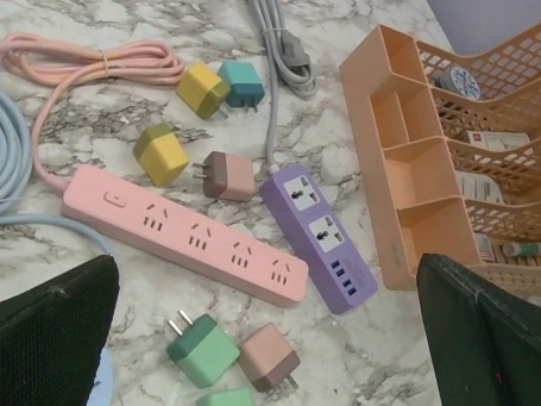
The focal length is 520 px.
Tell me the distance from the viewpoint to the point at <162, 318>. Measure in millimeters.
The point at <162, 318> is at a depth of 440mm.

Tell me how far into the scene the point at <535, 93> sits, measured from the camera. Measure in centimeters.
Along the camera's viewing axis, the point at <535, 93> is 69.2cm out.

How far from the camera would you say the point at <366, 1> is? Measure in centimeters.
Looking through the camera, the point at <366, 1> is about 83.8cm away.

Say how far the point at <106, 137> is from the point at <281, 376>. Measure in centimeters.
The real-world distance between the point at <106, 137> and the point at <281, 376> is approximately 27.0cm.

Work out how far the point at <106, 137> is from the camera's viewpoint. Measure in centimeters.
Seen from the camera, the point at <106, 137> lies at a depth of 48.9cm.

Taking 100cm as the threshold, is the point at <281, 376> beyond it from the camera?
no

